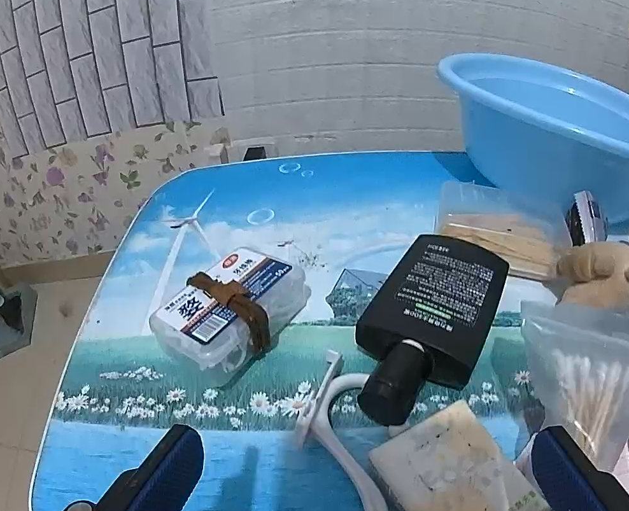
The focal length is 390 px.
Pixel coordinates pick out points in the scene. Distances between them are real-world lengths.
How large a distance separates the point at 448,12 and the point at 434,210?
1.900 ft

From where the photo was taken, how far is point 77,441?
16.9 centimetres

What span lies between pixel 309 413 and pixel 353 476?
38mm

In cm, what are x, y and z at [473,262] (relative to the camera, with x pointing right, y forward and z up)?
(8.9, 20.8, -0.2)

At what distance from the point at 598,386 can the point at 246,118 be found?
818mm

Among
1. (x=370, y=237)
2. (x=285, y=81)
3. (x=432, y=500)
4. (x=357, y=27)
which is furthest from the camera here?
(x=285, y=81)

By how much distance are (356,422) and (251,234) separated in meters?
0.166

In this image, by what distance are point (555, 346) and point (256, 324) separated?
0.135 metres

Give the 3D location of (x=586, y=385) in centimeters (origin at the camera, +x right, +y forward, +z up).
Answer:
(10.6, 12.0, -4.8)

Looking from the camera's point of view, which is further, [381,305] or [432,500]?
[381,305]

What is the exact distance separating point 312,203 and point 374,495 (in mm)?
227

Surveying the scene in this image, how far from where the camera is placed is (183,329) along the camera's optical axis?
179mm

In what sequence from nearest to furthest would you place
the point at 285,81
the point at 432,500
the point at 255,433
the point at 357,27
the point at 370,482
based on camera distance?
the point at 432,500
the point at 370,482
the point at 255,433
the point at 357,27
the point at 285,81

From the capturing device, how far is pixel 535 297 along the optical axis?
0.215 m

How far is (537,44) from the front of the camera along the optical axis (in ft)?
2.077

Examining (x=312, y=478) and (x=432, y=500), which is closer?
(x=432, y=500)

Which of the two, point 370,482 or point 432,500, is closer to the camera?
point 432,500

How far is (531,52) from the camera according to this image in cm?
65.0

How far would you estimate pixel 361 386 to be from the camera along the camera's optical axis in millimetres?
180

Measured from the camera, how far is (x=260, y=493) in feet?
0.477

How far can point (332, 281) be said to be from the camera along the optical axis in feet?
0.790

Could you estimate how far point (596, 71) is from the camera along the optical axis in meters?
0.639

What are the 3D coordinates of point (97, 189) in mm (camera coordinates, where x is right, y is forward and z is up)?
(-586, 927, 194)
